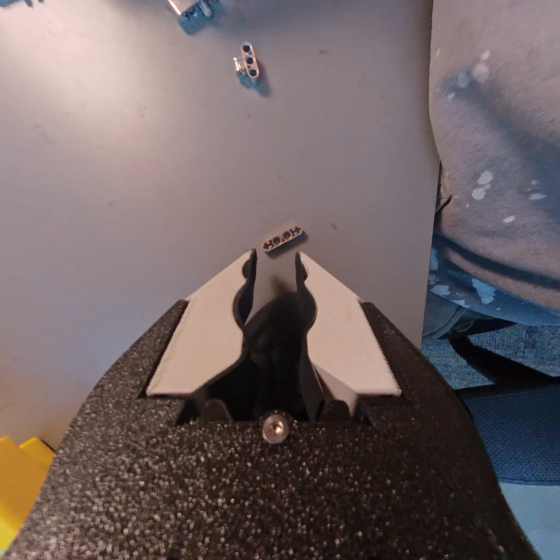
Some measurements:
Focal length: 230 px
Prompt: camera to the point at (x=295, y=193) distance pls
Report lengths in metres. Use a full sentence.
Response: From the lens, the point at (x=295, y=193) is about 0.167 metres away.

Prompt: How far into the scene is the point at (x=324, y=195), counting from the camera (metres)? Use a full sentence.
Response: The point at (x=324, y=195) is at a depth of 0.168 metres.

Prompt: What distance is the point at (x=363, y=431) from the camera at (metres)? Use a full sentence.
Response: The estimated depth of the point at (x=363, y=431) from the camera is 0.052 metres.

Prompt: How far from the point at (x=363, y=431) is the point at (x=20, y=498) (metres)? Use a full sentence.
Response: As the crow flies, the point at (x=20, y=498) to the point at (x=363, y=431) is 0.197 metres.

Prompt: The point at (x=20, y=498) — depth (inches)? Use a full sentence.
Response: The camera is separated from the point at (x=20, y=498) by 5.0 inches.

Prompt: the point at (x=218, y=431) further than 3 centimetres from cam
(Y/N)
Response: Y.

